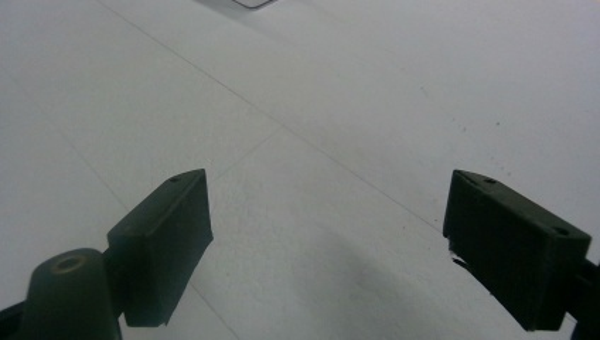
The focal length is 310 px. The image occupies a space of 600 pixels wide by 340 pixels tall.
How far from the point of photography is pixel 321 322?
0.418ft

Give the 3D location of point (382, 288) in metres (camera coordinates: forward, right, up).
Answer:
(0.135, 0.037, -0.052)

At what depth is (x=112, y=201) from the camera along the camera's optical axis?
0.516 ft

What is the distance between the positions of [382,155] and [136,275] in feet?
0.468

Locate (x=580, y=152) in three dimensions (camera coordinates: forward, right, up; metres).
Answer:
(0.181, 0.167, 0.010)

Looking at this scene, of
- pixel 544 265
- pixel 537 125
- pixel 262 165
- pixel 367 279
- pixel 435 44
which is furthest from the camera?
pixel 435 44

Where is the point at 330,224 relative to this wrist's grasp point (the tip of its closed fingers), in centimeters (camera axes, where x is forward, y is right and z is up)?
(4.0, 0.6, -2.1)

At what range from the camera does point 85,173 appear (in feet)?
0.548

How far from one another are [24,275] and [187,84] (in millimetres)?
136

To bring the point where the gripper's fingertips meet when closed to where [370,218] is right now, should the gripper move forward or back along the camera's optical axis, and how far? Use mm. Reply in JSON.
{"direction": "forward", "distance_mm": 42}

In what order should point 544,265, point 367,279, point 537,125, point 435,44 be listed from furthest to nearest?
point 435,44
point 537,125
point 367,279
point 544,265

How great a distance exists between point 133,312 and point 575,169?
223mm

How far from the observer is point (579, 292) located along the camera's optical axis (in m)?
0.063

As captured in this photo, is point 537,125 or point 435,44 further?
point 435,44

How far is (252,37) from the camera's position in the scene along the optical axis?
24.0cm

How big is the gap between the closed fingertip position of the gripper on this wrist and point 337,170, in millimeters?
60

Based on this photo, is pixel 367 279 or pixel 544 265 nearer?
pixel 544 265

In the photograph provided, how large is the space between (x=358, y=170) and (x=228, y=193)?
7.2 centimetres

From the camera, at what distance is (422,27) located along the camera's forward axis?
0.822 ft

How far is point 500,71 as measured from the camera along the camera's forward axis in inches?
8.70

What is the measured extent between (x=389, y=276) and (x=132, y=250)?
11.1 centimetres

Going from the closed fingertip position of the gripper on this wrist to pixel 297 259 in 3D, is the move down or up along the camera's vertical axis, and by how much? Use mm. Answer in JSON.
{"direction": "down", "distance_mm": 35}

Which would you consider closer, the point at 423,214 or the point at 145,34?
the point at 423,214

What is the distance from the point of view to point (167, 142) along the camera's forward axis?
18.0 centimetres

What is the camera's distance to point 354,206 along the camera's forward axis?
15.8 cm

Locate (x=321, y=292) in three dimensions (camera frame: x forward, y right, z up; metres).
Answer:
(0.134, 0.010, -0.054)

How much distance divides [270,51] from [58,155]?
0.151 m
